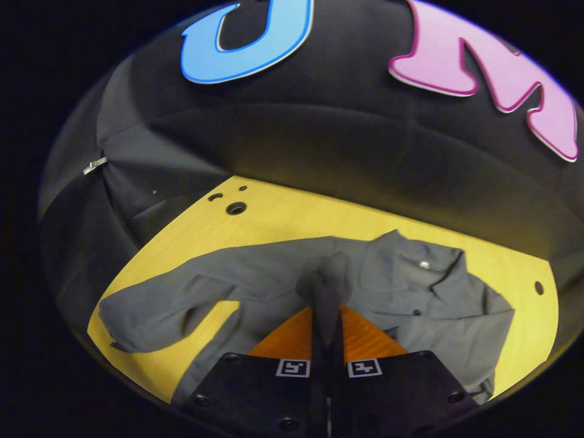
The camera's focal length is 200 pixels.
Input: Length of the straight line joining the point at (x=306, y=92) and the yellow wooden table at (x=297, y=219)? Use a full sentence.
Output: The distance separating the point at (x=306, y=92) and the yellow wooden table at (x=297, y=219) is roughly 11.6 inches.
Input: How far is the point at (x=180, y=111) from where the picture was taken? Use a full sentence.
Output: The distance from the camera to the point at (x=180, y=111) is 14.3 inches.
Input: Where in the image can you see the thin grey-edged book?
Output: I can't spot any thin grey-edged book.
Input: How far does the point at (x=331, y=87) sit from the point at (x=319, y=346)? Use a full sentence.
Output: The distance separating the point at (x=319, y=346) and the point at (x=331, y=87) is roughly 12.9 inches.
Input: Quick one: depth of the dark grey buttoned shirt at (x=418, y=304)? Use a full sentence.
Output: Looking through the camera, the dark grey buttoned shirt at (x=418, y=304) is about 9.2 inches away.
